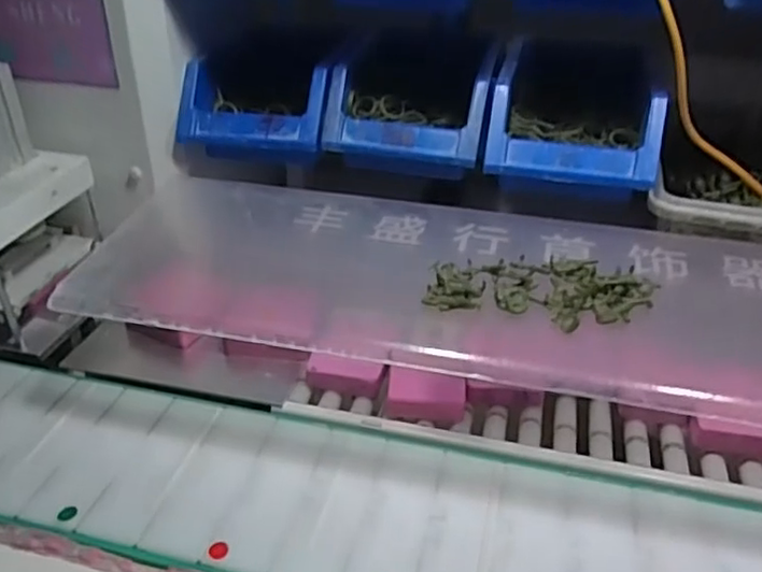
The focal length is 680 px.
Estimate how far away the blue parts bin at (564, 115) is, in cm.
55.7
